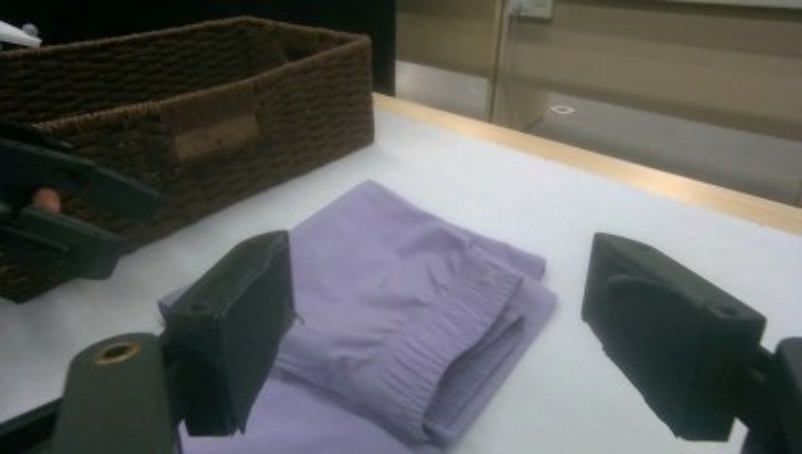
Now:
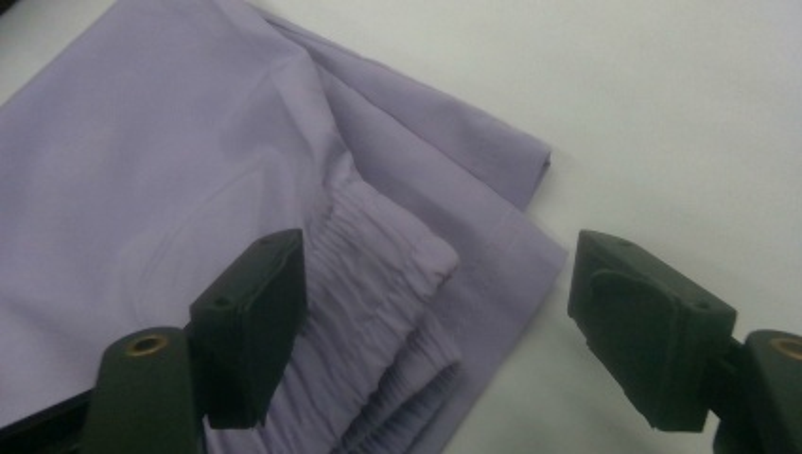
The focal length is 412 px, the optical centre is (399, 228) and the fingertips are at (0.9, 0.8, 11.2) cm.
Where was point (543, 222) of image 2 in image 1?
[546, 286]
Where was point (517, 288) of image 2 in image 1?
[538, 307]
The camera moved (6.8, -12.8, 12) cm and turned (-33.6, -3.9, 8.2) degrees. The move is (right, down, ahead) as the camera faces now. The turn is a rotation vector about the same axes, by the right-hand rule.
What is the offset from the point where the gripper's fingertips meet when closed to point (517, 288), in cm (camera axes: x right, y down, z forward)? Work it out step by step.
Same point in image 1: (538, 307)
Lens distortion: small
Corrected for the turn = (538, 307) rotated by (33.6, 3.9, -8.2) degrees = (576, 28)
Disparity in y = 28 - 288 = -260 px
Pixels from centre = 28 - 228 = -200 px
Depth = (focal length * move down - pixels from centre * move ahead) / disparity = (412 * (-12.8) - (-200) * 12) / (-260) = (-5273.6 - (-2400)) / (-260) = -2873.6 / (-260) = 11.1 cm
Right of the camera = (x - centre x) * depth / focal length = (517 - 399) * 11.1 / 412 = 3.2 cm
Down from the camera = (y - centre y) * depth / focal length = (288 - 228) * 11.1 / 412 = 1.6 cm
Offset = (right, down, depth) - fingertips = (3.2, 1.6, 11.1) - (0.9, 0.8, 11.2) = (2.3, 0.8, -0.1) cm
Between the fingers? maybe
